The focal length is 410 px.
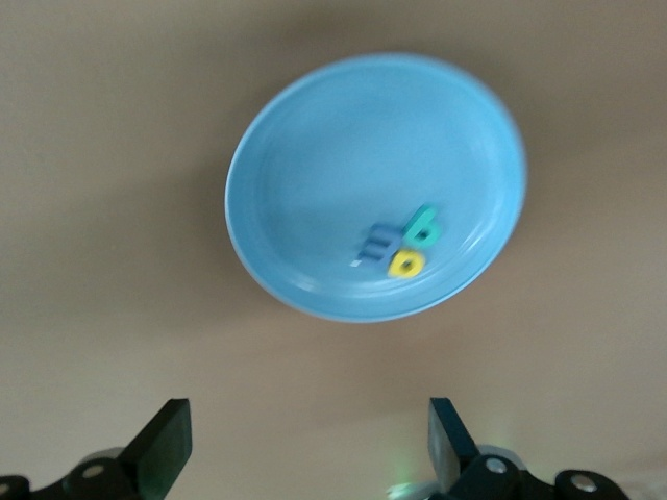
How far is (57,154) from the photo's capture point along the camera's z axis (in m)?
0.256

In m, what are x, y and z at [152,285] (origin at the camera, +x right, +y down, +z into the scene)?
(-0.148, 0.025, 0.323)

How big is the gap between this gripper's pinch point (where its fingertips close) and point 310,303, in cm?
15.3

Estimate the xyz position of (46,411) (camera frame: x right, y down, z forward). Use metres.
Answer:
(-0.293, 0.159, 0.403)

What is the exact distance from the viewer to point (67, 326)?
34.1cm

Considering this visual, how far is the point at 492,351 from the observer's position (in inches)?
15.73

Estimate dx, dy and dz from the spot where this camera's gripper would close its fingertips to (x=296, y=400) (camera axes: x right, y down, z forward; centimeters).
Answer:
(-3.2, 9.0, 25.7)

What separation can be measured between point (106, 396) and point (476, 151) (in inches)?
15.90

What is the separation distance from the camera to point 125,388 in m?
0.391

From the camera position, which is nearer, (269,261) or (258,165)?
(258,165)

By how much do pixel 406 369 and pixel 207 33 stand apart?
0.332 metres

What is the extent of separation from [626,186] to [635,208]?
0.024m

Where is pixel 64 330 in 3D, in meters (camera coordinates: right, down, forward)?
(-0.233, 0.065, 0.343)

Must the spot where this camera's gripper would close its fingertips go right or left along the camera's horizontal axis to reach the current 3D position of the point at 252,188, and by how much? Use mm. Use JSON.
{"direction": "left", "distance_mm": 44}

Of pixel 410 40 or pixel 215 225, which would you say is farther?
pixel 215 225

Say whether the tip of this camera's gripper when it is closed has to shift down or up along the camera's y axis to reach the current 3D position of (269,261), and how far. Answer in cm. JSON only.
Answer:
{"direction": "up", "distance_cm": 5.7}

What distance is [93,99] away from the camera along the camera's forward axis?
23.9cm

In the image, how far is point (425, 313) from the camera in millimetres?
362

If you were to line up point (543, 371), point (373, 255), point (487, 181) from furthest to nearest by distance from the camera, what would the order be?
point (543, 371)
point (373, 255)
point (487, 181)

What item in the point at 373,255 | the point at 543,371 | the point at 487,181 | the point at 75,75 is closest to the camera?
the point at 75,75

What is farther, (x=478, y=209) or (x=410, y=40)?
(x=478, y=209)

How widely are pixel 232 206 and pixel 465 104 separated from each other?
15.6 centimetres

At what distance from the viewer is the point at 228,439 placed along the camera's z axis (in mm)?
454

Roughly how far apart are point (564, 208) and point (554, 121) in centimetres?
7.3

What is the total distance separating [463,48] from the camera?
9.37 inches

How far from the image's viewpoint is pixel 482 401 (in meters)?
0.449

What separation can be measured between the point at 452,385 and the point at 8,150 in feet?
1.397
